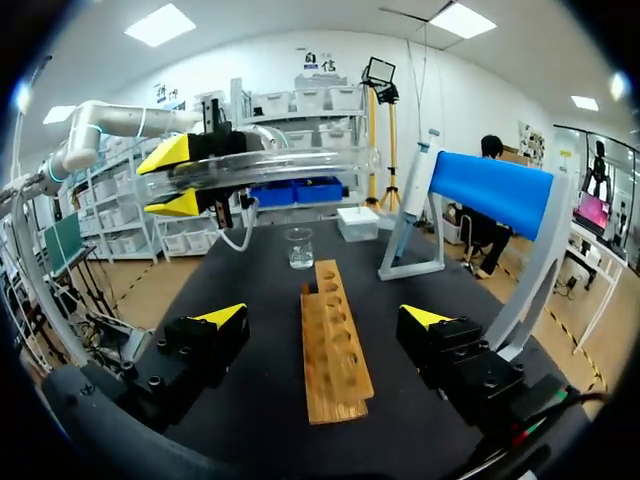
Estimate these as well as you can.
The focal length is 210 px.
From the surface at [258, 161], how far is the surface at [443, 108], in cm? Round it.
306
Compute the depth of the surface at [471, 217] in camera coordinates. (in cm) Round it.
137
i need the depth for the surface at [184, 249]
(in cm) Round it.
196
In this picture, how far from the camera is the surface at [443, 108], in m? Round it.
2.12
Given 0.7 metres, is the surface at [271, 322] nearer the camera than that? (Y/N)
Y.
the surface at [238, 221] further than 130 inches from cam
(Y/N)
N.
